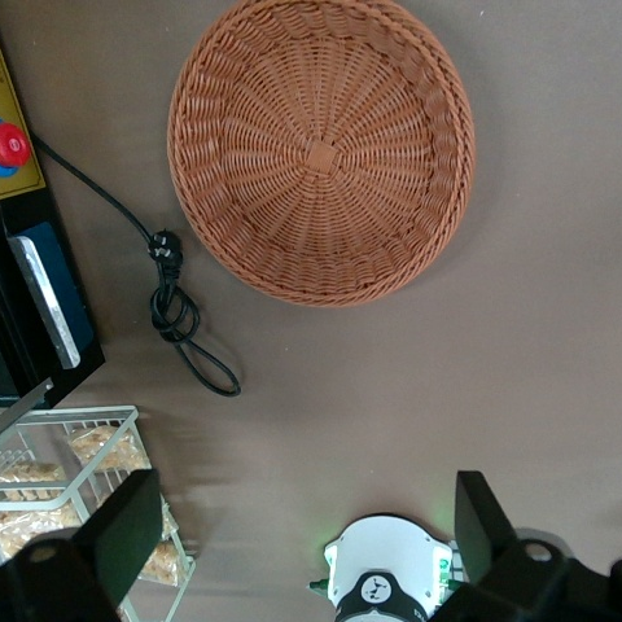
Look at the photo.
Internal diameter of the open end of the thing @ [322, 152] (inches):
10.8
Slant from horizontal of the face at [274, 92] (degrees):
4
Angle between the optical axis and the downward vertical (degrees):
27
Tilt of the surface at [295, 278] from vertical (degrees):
32
